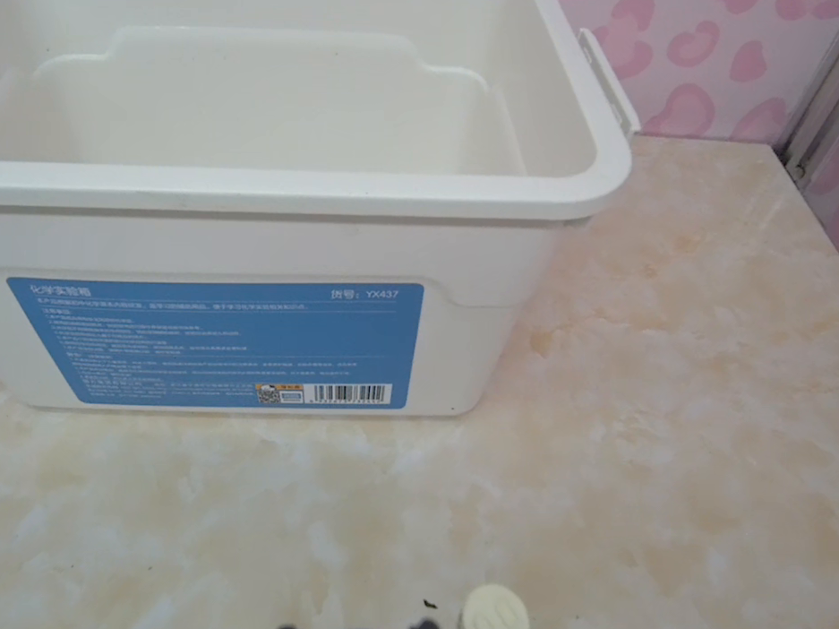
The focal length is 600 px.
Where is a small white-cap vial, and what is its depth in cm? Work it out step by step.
Location: (494, 627)
Opposite edges: (458, 620), (530, 628)
Apparent size = √((530 - 458)² + (628 - 620)²) = 72 px
True size ≈ 1.6 cm
Distance from the camera = focal length · true size / apparent size = 600 · 1.6 / 72 = 13.3 cm
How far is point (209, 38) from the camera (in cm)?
39.2
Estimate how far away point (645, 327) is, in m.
0.404
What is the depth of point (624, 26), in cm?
52.0
